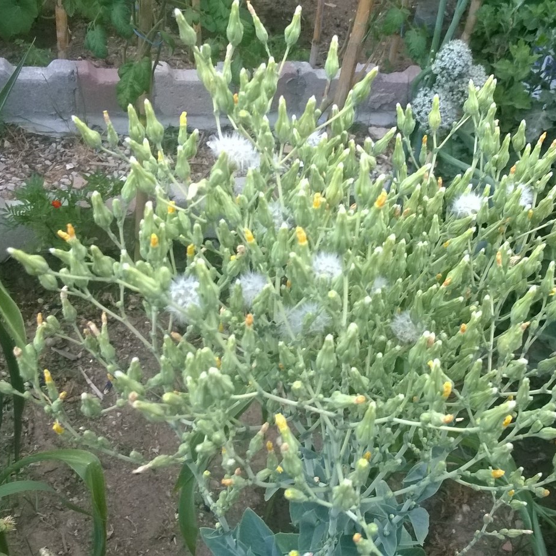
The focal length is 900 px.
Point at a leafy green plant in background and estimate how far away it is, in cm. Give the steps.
Location: (58, 205)
Edge pixels: (6, 220), (121, 187)
Apparent size = √((121 − 6)² + (220 − 187)²) = 120 px
Actual size ≈ 22.3 cm
Distance = focal length × actual size ÷ apparent size = 900 × 22.3 ÷ 120 = 167.2 cm
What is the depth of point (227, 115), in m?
0.999
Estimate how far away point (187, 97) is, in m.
2.041
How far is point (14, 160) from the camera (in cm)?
191.0
